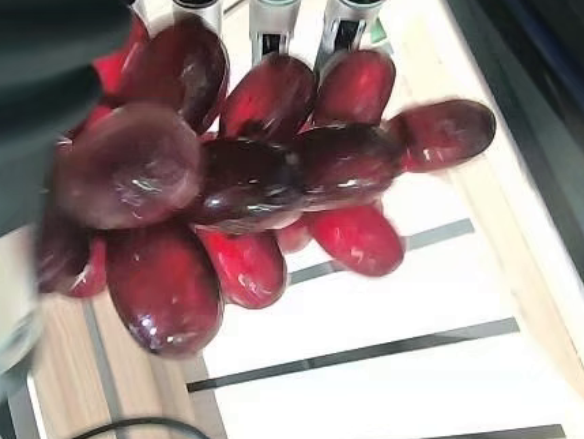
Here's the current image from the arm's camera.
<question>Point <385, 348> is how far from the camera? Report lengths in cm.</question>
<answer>Looks like 37.1 cm.</answer>
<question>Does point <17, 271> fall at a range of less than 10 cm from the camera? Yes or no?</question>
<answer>yes</answer>
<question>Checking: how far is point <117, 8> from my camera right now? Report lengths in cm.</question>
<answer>Point <117, 8> sits about 6.0 cm away.</answer>
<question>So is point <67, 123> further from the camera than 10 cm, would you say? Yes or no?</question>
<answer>no</answer>
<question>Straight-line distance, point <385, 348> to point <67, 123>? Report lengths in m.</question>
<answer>It's about 0.349 m.</answer>
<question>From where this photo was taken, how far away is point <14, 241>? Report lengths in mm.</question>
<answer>Somewhere near 74 mm.</answer>
